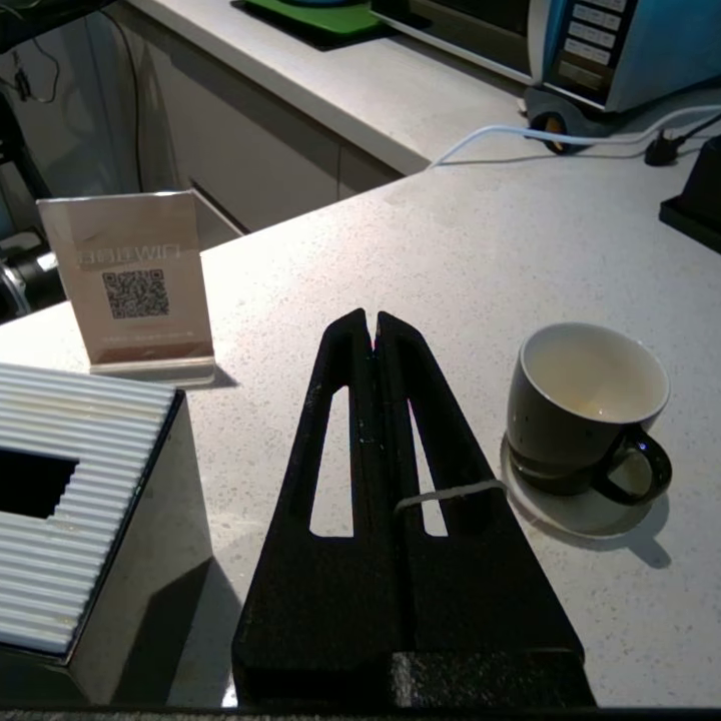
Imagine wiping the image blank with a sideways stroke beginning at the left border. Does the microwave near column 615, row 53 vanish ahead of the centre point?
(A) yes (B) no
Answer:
(B)
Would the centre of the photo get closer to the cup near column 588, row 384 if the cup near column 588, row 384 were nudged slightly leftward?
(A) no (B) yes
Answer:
(B)
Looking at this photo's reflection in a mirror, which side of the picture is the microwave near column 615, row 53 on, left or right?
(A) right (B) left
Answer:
(B)
